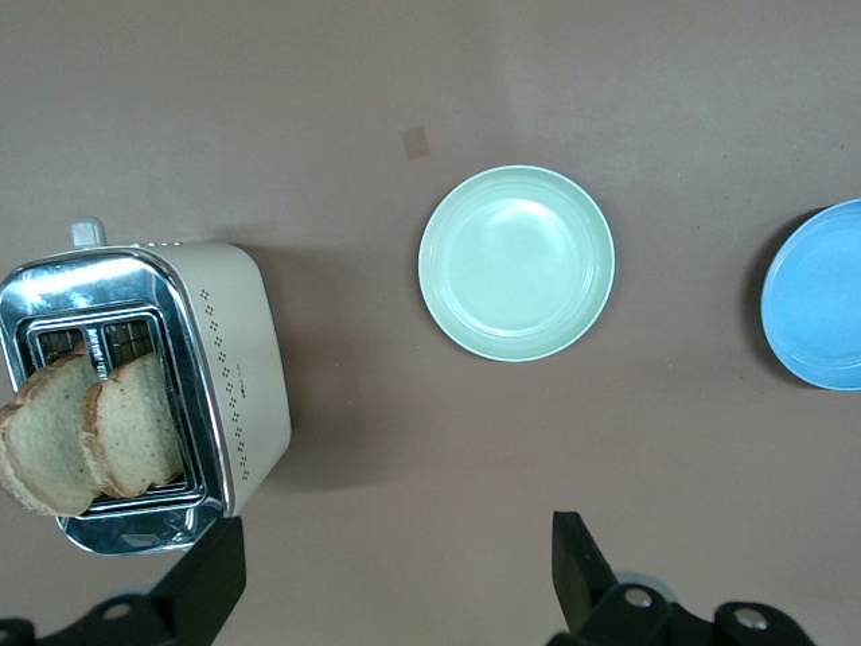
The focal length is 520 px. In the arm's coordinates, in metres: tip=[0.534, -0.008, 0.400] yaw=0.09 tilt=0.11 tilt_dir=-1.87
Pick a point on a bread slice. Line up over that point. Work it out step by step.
Bread slice: at (129, 440)
Spot straight below the gripper: (440, 317)
Gap right in the image: about -0.228 m
Gap up in the image: about -0.060 m
Image right, in the arm's axes = (cos(yaw), sin(yaw)) = (cos(0.09), sin(0.09)) = (0.996, 0.090)
Image up, in the arm's axes = (-sin(yaw), cos(yaw)) = (-0.090, 0.996)
Move = gap right * image right + gap up * image up = -0.228 * (0.996, 0.090) + (-0.060) * (-0.090, 0.996) = (-0.222, -0.080) m
Goal = tip + move = (0.534, -0.008) + (-0.222, -0.080) = (0.312, -0.088) m
Length of the move = sqrt((-0.222)^2 + (-0.080)^2) = 0.236 m
Lined up before moving (within 0.02 m)? 0.236 >= 0.02, so no
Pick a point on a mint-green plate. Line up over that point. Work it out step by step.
Mint-green plate: at (515, 255)
Spot straight below the gripper: (440, 317)
Gap right in the image: about 0.079 m
Gap up in the image: about 0.062 m
Image right, in the arm's axes = (cos(yaw), sin(yaw)) = (cos(0.09), sin(0.09)) = (0.996, 0.090)
Image up, in the arm's axes = (-sin(yaw), cos(yaw)) = (-0.090, 0.996)
Move = gap right * image right + gap up * image up = 0.079 * (0.996, 0.090) + 0.062 * (-0.090, 0.996) = (0.073, 0.069) m
Goal = tip + move = (0.534, -0.008) + (0.073, 0.069) = (0.607, 0.061) m
Length of the move = sqrt(0.073^2 + 0.069^2) = 0.100 m
Lined up before moving (within 0.02 m)? 0.100 >= 0.02, so no
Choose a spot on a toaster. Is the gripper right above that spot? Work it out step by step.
Toaster: at (183, 302)
Spot straight below the gripper: (440, 317)
Gap right in the image: about -0.188 m
Gap up in the image: about 0.041 m
Image right, in the arm's axes = (cos(yaw), sin(yaw)) = (cos(0.09), sin(0.09)) = (0.996, 0.090)
Image up, in the arm's axes = (-sin(yaw), cos(yaw)) = (-0.090, 0.996)
Move = gap right * image right + gap up * image up = -0.188 * (0.996, 0.090) + 0.041 * (-0.090, 0.996) = (-0.191, 0.024) m
Goal = tip + move = (0.534, -0.008) + (-0.191, 0.024) = (0.343, 0.016) m
Length of the move = sqrt((-0.191)^2 + 0.024^2) = 0.193 m
Lined up (within 0.02 m)? 0.193 >= 0.02, so no
